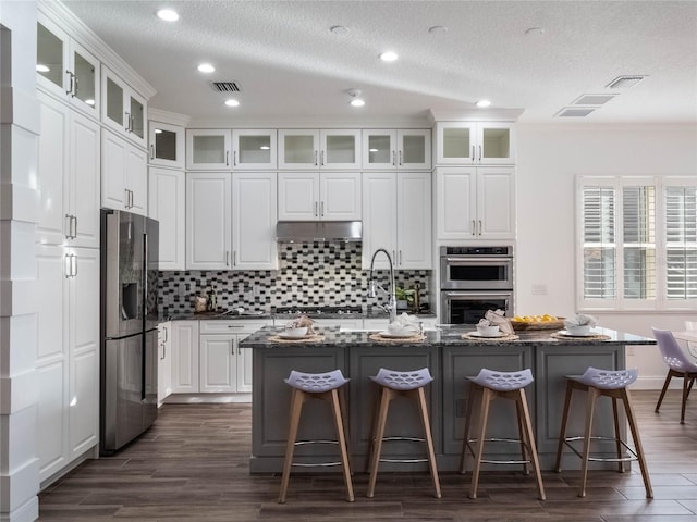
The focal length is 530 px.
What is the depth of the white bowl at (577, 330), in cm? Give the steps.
Endpoints: (565, 329), (591, 328)
True size ≈ 16.8 cm
Size in pixels = √((591 − 565)² + (329 − 328)²) = 26 px
Distance from the camera = focal length × true size ÷ size in pixels = 530 × 16.8 ÷ 26 = 342.5 cm
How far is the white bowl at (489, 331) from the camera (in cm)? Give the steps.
Endpoints: (477, 330), (499, 331)
True size ≈ 14.6 cm
Size in pixels = √((499 − 477)² + (331 − 330)²) = 22 px
Distance from the camera = focal length × true size ÷ size in pixels = 530 × 14.6 ÷ 22 = 351.7 cm
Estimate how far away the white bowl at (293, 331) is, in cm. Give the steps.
Endpoints: (282, 333), (307, 332)
True size ≈ 16.2 cm
Size in pixels = √((307 − 282)² + (333 − 332)²) = 25 px
Distance from the camera = focal length × true size ÷ size in pixels = 530 × 16.2 ÷ 25 = 343.4 cm
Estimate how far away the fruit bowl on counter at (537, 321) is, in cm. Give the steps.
Endpoints: (510, 322), (565, 320)
True size ≈ 39.2 cm
Size in pixels = √((565 − 510)² + (322 − 320)²) = 55 px
Distance from the camera = focal length × true size ÷ size in pixels = 530 × 39.2 ÷ 55 = 377.7 cm
